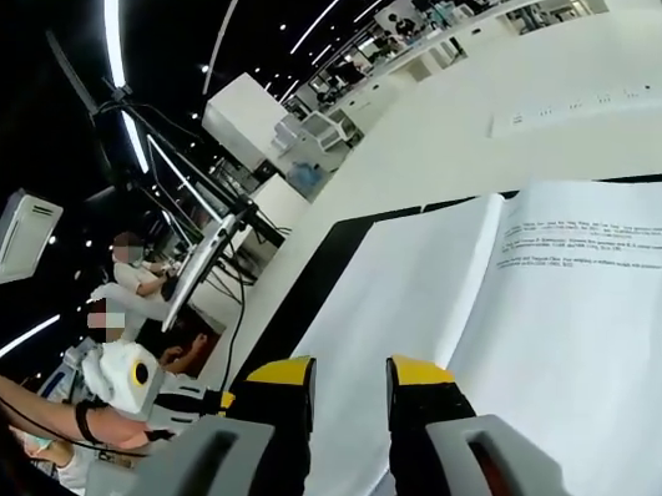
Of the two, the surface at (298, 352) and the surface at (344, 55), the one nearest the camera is the surface at (298, 352).
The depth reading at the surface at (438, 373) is 3.5 inches.
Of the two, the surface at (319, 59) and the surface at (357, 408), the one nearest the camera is the surface at (357, 408).
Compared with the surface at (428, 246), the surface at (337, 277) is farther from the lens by 3.7 inches.
